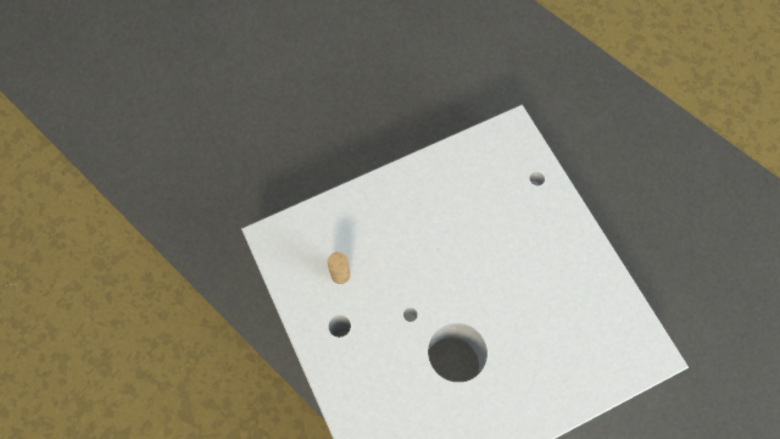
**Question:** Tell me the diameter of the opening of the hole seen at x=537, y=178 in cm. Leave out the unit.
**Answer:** 0.6

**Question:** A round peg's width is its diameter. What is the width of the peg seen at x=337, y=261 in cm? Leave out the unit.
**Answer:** 0.7

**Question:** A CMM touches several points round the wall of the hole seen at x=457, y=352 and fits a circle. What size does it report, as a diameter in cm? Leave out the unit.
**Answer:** 2.1

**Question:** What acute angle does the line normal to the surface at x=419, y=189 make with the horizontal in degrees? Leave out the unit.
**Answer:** 90

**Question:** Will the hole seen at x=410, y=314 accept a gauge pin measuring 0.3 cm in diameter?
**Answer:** yep

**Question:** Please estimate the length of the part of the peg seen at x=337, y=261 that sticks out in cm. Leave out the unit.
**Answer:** 1.6

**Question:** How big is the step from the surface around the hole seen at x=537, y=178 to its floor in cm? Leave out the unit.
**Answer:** 0.8

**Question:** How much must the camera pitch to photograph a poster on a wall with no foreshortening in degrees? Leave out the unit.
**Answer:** 69

